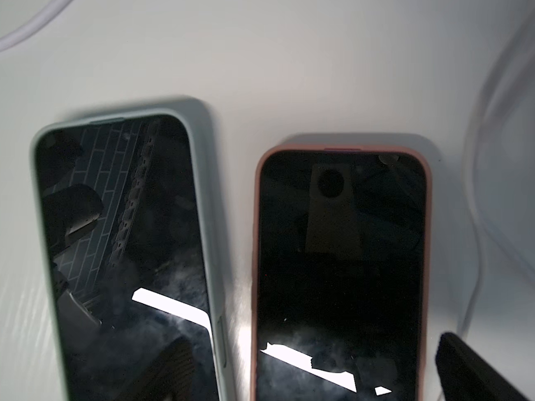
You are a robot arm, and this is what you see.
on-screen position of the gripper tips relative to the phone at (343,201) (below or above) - below
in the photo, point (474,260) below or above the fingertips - above
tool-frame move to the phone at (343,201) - 1.5 cm to the right, 3.0 cm up and 4.0 cm forward
